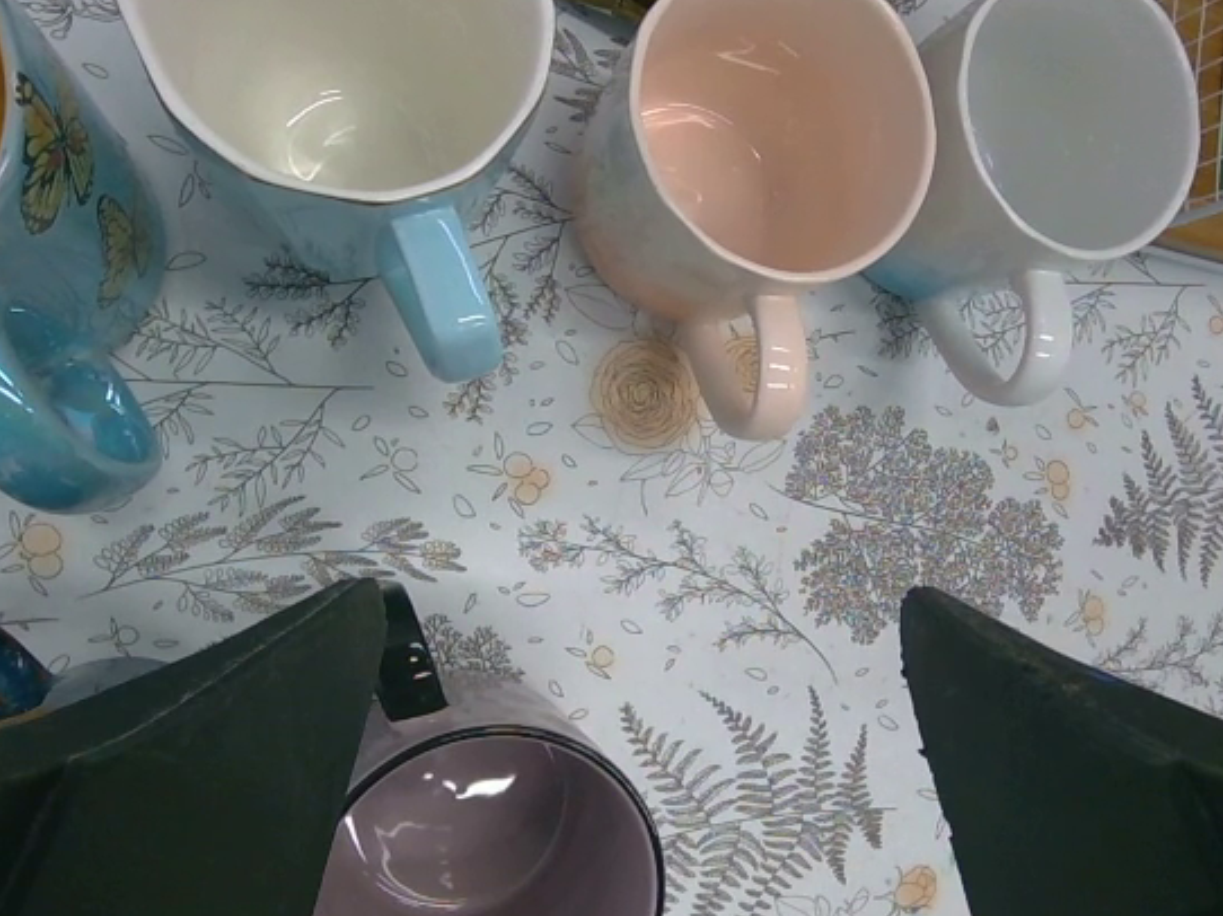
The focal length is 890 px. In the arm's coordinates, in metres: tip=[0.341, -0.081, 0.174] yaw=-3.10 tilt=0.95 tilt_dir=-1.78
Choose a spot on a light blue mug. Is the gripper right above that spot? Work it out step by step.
Light blue mug: at (50, 253)
Spot straight below the gripper: (496, 565)
Error right in the picture ≈ -0.106 m
Error up in the picture ≈ 0.069 m
Picture right, in the arm's axes = (cos(yaw), sin(yaw)) = (cos(-3.10), sin(-3.10)) = (-0.999, -0.042)
Picture up, in the arm's axes = (-sin(yaw), cos(yaw)) = (0.042, -0.999)
Move = error right × picture right + error up × picture up = -0.106 × (-0.999, -0.042) + 0.069 × (0.042, -0.999) = (0.109, -0.064) m
Goal = tip + move = (0.341, -0.081) + (0.109, -0.064) = (0.450, -0.145) m
Distance to move = √(0.109² + (-0.064)²) = 0.126 m
Lined up (within 0.02 m)? 0.126 ≥ 0.02, so no
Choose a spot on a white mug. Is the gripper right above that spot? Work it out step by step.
White mug: at (1063, 93)
Spot straight below the gripper: (496, 565)
Error right in the picture ≈ 0.178 m
Error up in the picture ≈ 0.158 m
Picture right, in the arm's axes = (cos(yaw), sin(yaw)) = (cos(-3.10), sin(-3.10)) = (-0.999, -0.042)
Picture up, in the arm's axes = (-sin(yaw), cos(yaw)) = (0.042, -0.999)
Move = error right × picture right + error up × picture up = 0.178 × (-0.999, -0.042) + 0.158 × (0.042, -0.999) = (-0.171, -0.165) m
Goal = tip + move = (0.341, -0.081) + (-0.171, -0.165) = (0.170, -0.246) m
Distance to move = √((-0.171)² + (-0.165)²) = 0.238 m
Lined up (within 0.02 m)? 0.238 ≥ 0.02, so no
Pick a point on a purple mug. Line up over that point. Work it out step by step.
Purple mug: at (493, 901)
Spot straight below the gripper: (496, 565)
Error right in the picture ≈ -0.002 m
Error up in the picture ≈ -0.109 m
Picture right, in the arm's axes = (cos(yaw), sin(yaw)) = (cos(-3.10), sin(-3.10)) = (-0.999, -0.042)
Picture up, in the arm's axes = (-sin(yaw), cos(yaw)) = (0.042, -0.999)
Move = error right × picture right + error up × picture up = -0.002 × (-0.999, -0.042) + (-0.109) × (0.042, -0.999) = (-0.003, 0.109) m
Goal = tip + move = (0.341, -0.081) + (-0.003, 0.109) = (0.338, 0.028) m
Distance to move = √((-0.003)² + 0.109²) = 0.109 m
Lined up before the move (within 0.02 m)? 0.109 ≥ 0.02, so no
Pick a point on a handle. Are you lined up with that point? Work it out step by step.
Handle: at (423, 251)
Spot straight below the gripper: (496, 565)
Error right in the picture ≈ -0.032 m
Error up in the picture ≈ 0.071 m
Picture right, in the arm's axes = (cos(yaw), sin(yaw)) = (cos(-3.10), sin(-3.10)) = (-0.999, -0.042)
Picture up, in the arm's axes = (-sin(yaw), cos(yaw)) = (0.042, -0.999)
Move = error right × picture right + error up × picture up = -0.032 × (-0.999, -0.042) + 0.071 × (0.042, -0.999) = (0.035, -0.070) m
Goal = tip + move = (0.341, -0.081) + (0.035, -0.070) = (0.376, -0.151) m
Distance to move = √(0.035² + (-0.070)²) = 0.078 m
Lined up (within 0.02 m)? 0.078 ≥ 0.02, so no
